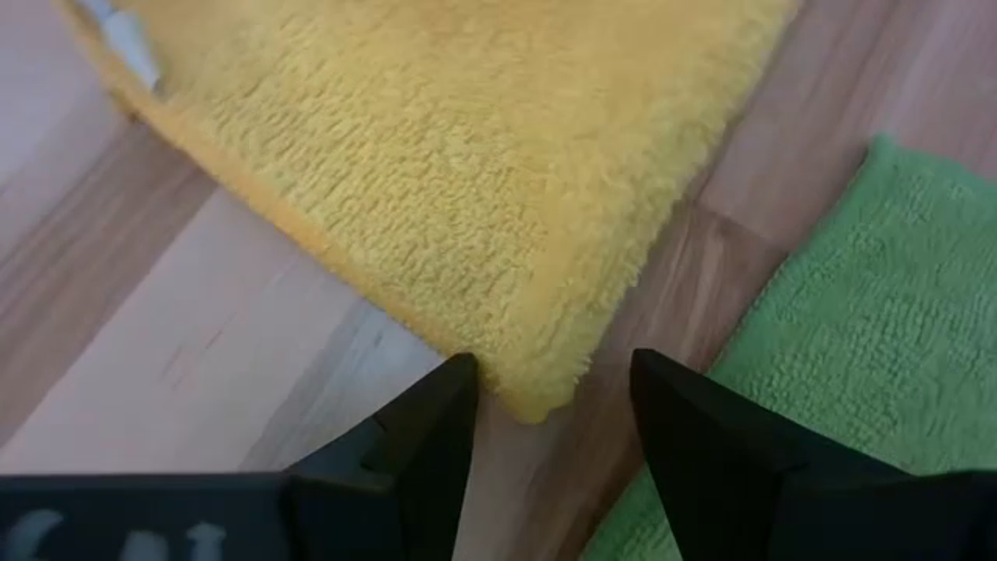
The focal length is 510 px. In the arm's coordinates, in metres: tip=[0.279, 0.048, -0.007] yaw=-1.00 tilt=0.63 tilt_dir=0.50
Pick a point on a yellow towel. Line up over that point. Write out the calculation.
Yellow towel: at (465, 139)
Spot straight below the gripper: (549, 374)
Error right in the picture ~ -0.019 m
Error up in the picture ~ 0.052 m
Picture right, in the arm's axes = (cos(yaw), sin(yaw)) = (cos(-1.00), sin(-1.00)) = (0.540, -0.841)
Picture up, in the arm's axes = (-sin(yaw), cos(yaw)) = (0.841, 0.540)
Move = error right * picture right + error up * picture up = -0.019 * (0.540, -0.841) + 0.052 * (0.841, 0.540) = (0.033, 0.044) m
Target = tip + move = (0.279, 0.048) + (0.033, 0.044) = (0.312, 0.092) m
Length of the move = sqrt(0.033**2 + 0.044**2) = 0.055 m
Lined up before the move (within 0.02 m)? 0.055 >= 0.02, so no
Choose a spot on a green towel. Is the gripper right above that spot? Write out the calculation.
Green towel: at (860, 351)
Spot straight below the gripper: (549, 374)
Error right in the picture ~ 0.070 m
Error up in the picture ~ 0.005 m
Picture right, in the arm's axes = (cos(yaw), sin(yaw)) = (cos(-1.00), sin(-1.00)) = (0.540, -0.841)
Picture up, in the arm's axes = (-sin(yaw), cos(yaw)) = (0.841, 0.540)
Move = error right * picture right + error up * picture up = 0.070 * (0.540, -0.841) + 0.005 * (0.841, 0.540) = (0.042, -0.056) m
Target = tip + move = (0.279, 0.048) + (0.042, -0.056) = (0.321, -0.008) m
Length of the move = sqrt(0.042**2 + (-0.056)**2) = 0.070 m
Lined up (within 0.02 m)? 0.070 >= 0.02, so no
